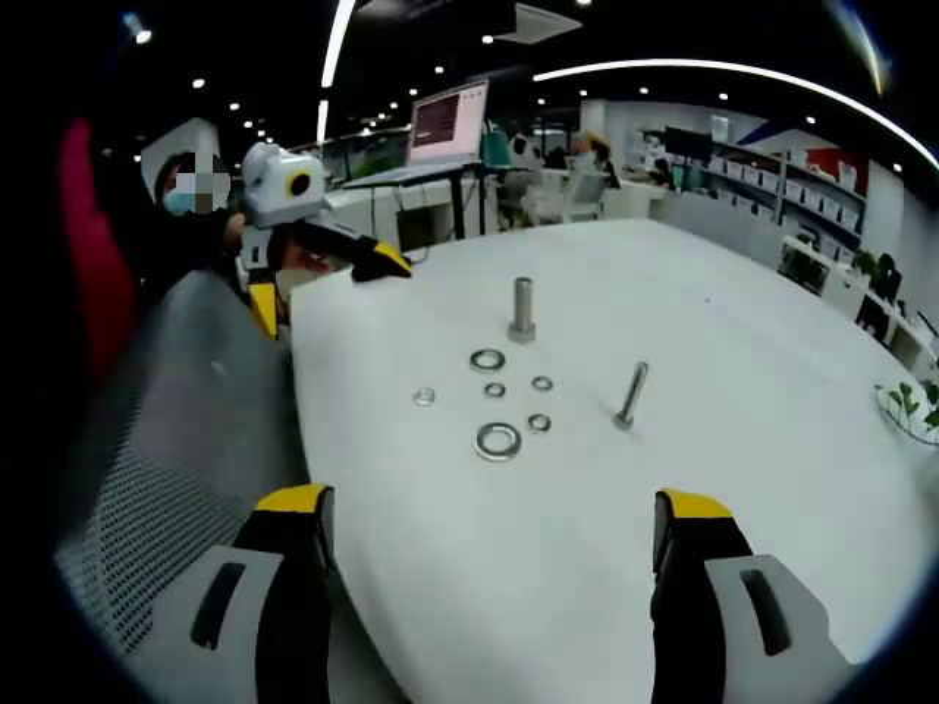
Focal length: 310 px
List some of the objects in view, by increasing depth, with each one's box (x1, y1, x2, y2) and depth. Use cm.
- silver metal bolt: [613, 362, 648, 430]; 23.0 cm
- metal washer: [475, 422, 522, 462]; 23.6 cm
- metal washer: [528, 414, 552, 434]; 24.2 cm
- silver metal bolt: [508, 277, 536, 343]; 32.7 cm
- laptop: [343, 81, 489, 189]; 71.2 cm

